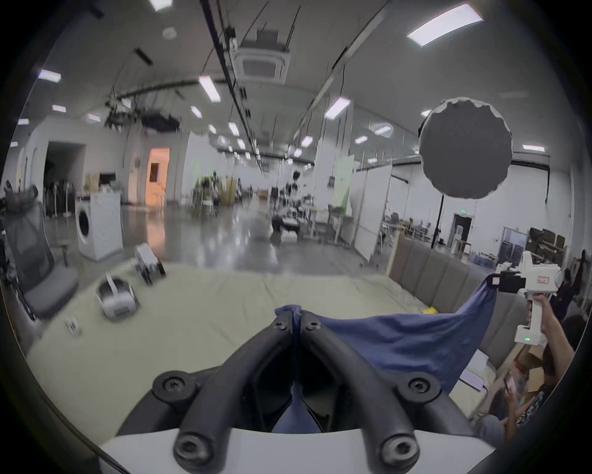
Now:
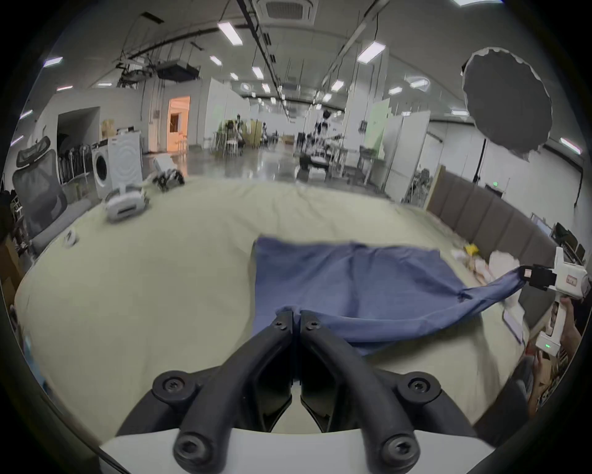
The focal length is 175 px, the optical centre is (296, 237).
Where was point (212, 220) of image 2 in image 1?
[195, 327]
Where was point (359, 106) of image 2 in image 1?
[328, 161]
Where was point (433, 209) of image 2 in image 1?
[393, 276]
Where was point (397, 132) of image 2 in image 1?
[362, 187]
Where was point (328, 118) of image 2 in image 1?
[297, 178]
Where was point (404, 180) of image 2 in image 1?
[372, 236]
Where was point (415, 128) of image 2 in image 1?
[378, 183]
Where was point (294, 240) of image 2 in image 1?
hidden
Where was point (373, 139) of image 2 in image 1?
[341, 196]
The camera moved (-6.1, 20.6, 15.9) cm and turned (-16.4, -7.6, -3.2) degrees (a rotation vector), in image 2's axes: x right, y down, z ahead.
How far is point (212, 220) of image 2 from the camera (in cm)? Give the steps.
In image 1: (195, 327)
Lens distortion: too large to triangulate
Depth by eye ≈ 50.1 cm
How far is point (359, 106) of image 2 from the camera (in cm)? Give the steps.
In image 1: (328, 161)
Lens distortion: too large to triangulate
Depth by eye ≈ 450.8 cm
